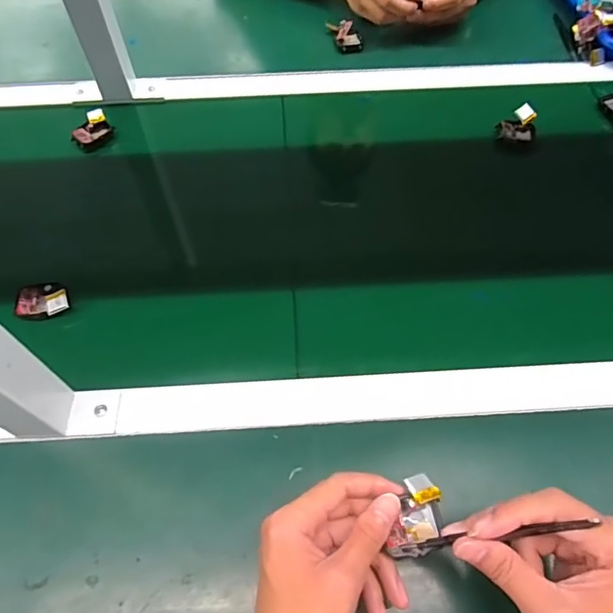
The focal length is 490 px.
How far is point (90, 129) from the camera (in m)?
0.58
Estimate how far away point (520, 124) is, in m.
0.57
